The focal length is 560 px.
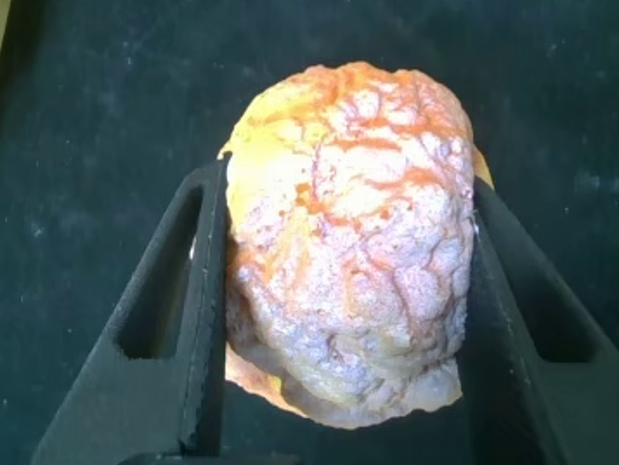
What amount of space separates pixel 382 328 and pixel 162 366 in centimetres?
3.6

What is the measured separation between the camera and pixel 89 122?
0.466ft

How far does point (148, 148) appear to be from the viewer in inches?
5.60

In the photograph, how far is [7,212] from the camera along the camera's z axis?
15.0 centimetres

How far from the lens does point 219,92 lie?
137mm

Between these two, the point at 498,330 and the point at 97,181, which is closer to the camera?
the point at 498,330

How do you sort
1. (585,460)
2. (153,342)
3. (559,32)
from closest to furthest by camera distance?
(585,460), (153,342), (559,32)

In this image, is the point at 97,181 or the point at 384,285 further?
the point at 97,181

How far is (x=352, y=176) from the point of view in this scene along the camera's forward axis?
0.10 meters

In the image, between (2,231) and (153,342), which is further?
(2,231)

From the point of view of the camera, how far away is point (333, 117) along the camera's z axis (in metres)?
0.10

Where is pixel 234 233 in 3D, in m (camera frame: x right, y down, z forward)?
(-0.014, 0.000, 0.102)

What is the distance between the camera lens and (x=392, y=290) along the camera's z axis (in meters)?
0.09

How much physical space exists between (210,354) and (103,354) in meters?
0.01

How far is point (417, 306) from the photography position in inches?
3.74

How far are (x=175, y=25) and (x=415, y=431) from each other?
0.12 meters

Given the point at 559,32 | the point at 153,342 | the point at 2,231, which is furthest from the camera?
the point at 2,231

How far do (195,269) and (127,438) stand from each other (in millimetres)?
31

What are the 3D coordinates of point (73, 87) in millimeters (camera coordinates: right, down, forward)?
(-60, -37, 140)

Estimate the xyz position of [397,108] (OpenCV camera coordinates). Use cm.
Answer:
(1.6, -2.2, 10.1)

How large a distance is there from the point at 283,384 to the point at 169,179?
0.06 metres

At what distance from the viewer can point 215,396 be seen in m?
0.09
